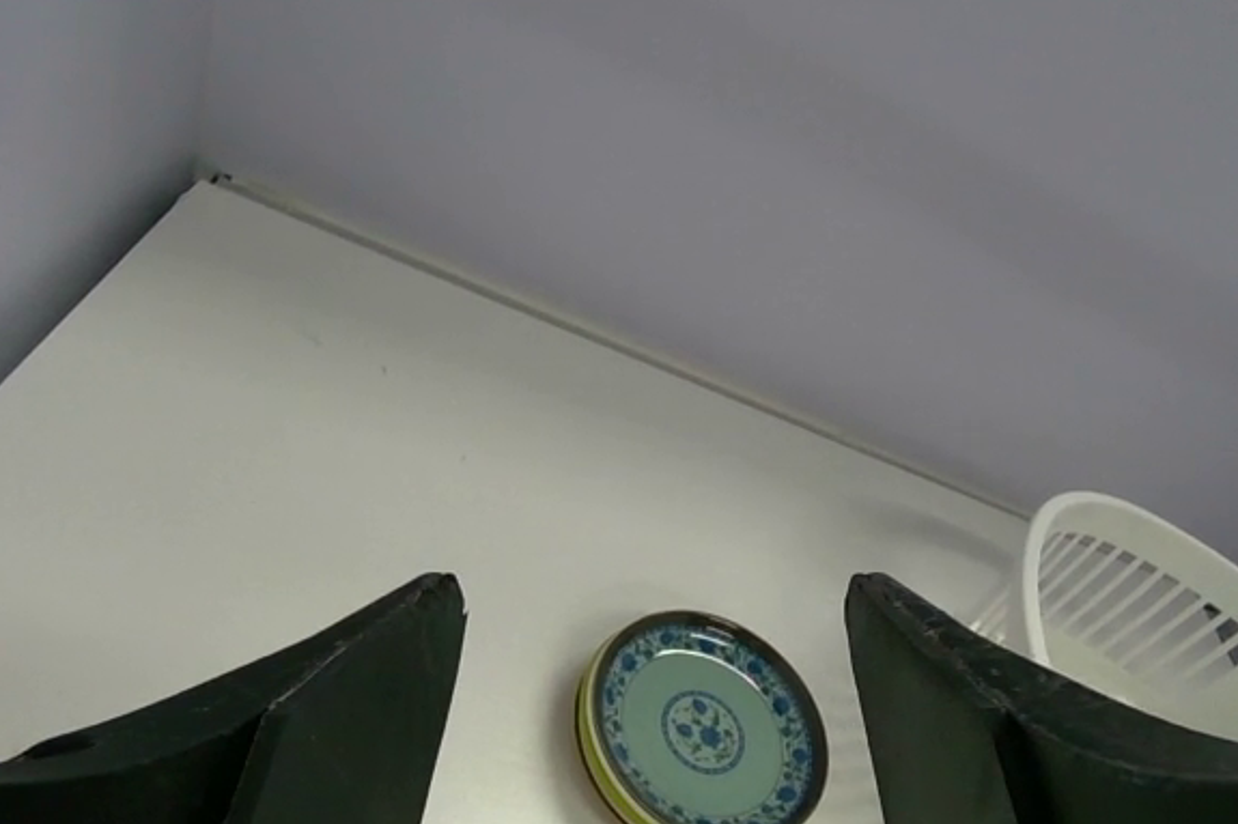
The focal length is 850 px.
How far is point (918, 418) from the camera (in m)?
0.86
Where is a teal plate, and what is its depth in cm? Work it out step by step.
Position in the image: (709, 726)
Opposite edges: (615, 636), (803, 823)
Apparent size = sqrt((803 - 615)^2 + (823 - 636)^2) = 265 px
Actual size ≈ 15.2 cm
Distance = focal length * actual size / apparent size = 850 * 15.2 / 265 = 48.8 cm
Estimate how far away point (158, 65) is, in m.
0.55
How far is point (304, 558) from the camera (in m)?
0.48
